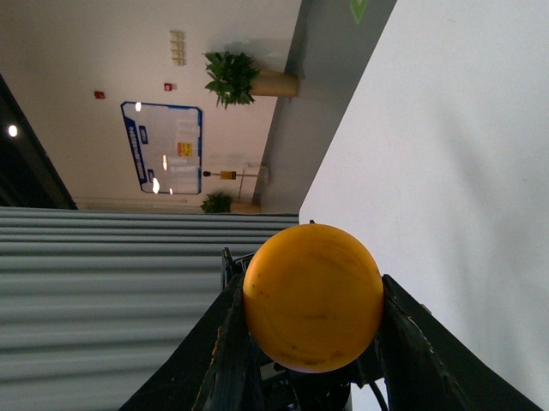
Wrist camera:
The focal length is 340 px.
For the white table located at (446,171) and the spot at pixel (498,169), which is farther from the camera? Reply in plain English. Don't guess: give can't see it if it isn't shown.
The more distant is the white table located at (446,171).
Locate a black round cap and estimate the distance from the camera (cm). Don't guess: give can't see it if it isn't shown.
can't see it
